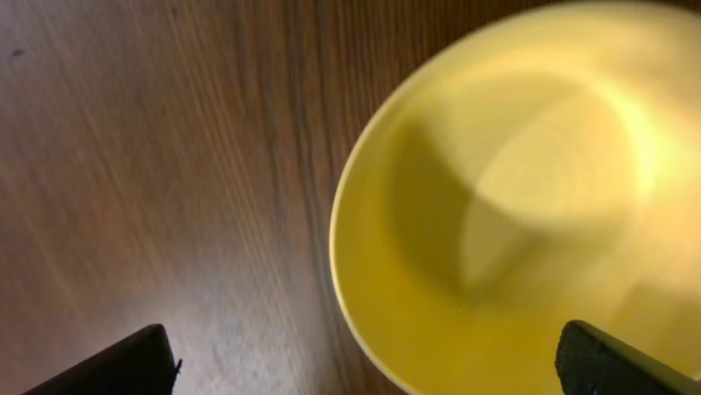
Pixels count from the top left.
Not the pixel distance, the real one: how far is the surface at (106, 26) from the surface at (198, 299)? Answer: The distance is about 10.7 cm.
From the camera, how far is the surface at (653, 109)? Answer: 12.1 cm, roughly.
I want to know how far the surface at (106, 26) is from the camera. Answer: Approximately 13.9 cm.
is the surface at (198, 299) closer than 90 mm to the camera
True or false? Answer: False
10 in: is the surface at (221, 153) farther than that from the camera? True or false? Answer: False
